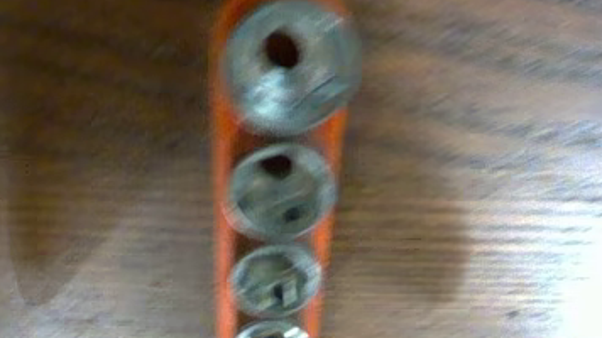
point (585, 274) depth estimate = 11 cm
point (362, 208) depth value = 10 cm
depth at point (574, 70) = 9 cm
